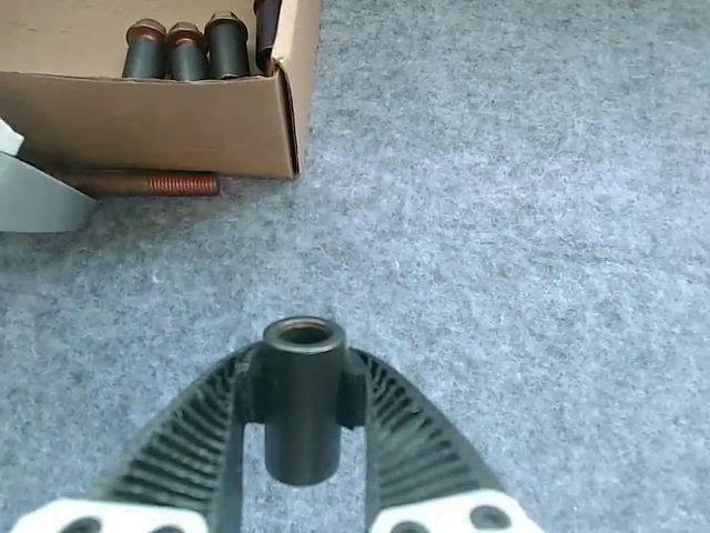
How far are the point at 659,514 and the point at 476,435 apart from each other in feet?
0.211

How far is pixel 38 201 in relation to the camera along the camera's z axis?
0.171 m

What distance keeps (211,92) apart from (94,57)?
5.20 inches

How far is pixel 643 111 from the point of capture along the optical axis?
231 mm

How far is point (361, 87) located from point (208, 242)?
102mm

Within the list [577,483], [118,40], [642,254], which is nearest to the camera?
[577,483]

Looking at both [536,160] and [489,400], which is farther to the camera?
[536,160]

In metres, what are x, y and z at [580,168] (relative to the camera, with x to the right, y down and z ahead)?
(0.095, -0.043, 0.220)

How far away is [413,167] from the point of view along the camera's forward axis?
220mm

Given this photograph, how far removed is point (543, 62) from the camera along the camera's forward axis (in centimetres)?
24.1

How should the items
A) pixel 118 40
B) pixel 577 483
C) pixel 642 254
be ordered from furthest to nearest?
pixel 118 40, pixel 642 254, pixel 577 483

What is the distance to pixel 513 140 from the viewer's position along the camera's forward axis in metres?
0.225

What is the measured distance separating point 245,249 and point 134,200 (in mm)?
56

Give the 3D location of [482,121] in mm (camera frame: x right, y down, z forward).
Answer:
(54, -66, 228)

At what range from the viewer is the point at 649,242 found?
0.676 ft

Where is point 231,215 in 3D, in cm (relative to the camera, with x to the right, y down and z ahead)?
(-5.7, -2.2, 21.6)

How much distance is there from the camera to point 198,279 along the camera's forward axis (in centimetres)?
20.8

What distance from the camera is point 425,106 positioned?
231mm

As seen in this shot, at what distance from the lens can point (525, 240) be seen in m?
0.208

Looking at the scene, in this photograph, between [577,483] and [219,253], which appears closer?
[577,483]

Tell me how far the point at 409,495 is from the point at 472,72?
209 mm

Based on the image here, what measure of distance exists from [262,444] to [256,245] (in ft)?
0.261

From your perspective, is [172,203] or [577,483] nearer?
[577,483]
